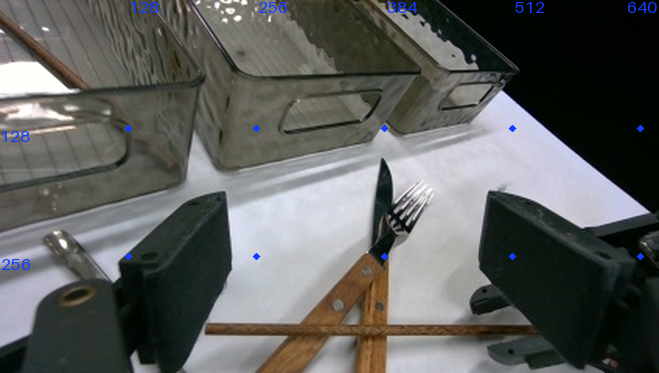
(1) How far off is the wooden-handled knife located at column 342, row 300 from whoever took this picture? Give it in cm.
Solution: 17.7 cm from the camera.
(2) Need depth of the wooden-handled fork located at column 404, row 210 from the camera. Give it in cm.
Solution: I'd say 26.4 cm.
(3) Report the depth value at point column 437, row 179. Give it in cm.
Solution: The camera is 31.2 cm from point column 437, row 179.
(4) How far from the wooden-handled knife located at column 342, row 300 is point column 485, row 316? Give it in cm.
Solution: I get 11.8 cm.
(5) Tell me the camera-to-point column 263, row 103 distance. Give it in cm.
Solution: That's 18.7 cm.
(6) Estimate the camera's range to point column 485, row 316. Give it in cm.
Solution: Approximately 23.1 cm.
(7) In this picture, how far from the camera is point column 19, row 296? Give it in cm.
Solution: Its depth is about 14.1 cm.
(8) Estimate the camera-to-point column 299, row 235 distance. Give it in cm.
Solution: It's roughly 21.5 cm from the lens.
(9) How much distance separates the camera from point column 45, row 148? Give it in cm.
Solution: 18.0 cm from the camera.
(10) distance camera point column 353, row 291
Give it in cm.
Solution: It's roughly 18.2 cm from the lens.
